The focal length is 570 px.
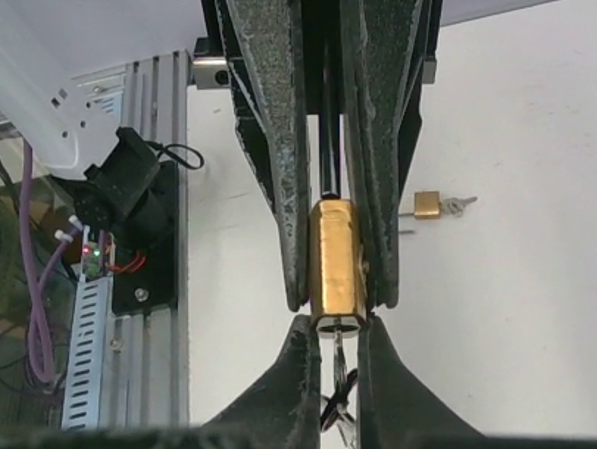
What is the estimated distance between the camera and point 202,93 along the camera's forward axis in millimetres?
781

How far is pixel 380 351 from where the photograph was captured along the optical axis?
0.112m

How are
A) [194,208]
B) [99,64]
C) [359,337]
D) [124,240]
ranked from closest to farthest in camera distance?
[359,337] < [124,240] < [194,208] < [99,64]

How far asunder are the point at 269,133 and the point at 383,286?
4.5 cm

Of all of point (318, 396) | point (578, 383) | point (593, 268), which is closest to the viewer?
point (318, 396)

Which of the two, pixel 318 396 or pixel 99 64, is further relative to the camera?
pixel 99 64

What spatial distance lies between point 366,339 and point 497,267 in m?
0.457

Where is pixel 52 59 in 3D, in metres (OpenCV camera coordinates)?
(-0.196, -0.131, 0.483)

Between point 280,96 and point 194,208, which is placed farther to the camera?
point 194,208

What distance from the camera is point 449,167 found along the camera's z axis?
0.622 metres

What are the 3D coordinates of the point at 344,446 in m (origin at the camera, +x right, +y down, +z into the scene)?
(0.040, 0.191, 0.479)

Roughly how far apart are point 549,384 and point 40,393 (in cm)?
50.3

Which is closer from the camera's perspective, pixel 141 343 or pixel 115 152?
pixel 115 152

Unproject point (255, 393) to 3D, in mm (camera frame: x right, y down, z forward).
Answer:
(-7, 27, 92)

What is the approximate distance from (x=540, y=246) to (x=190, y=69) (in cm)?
54.8

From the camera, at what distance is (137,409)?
544 millimetres

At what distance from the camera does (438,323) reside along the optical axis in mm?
522

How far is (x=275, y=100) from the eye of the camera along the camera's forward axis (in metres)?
0.134

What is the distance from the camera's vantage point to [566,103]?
63.6cm

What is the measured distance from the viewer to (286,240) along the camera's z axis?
135mm

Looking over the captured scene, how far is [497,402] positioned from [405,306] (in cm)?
12.2

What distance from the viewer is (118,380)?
1.862 feet
